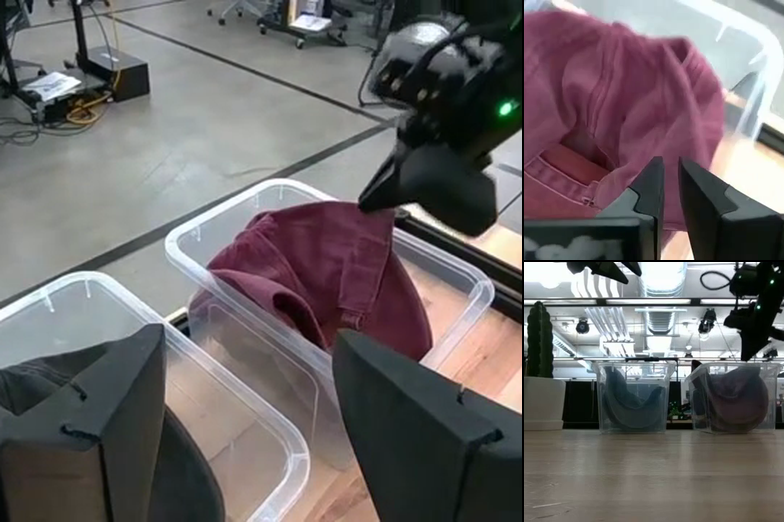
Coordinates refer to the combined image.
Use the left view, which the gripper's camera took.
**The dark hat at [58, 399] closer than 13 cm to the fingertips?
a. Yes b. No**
a. Yes

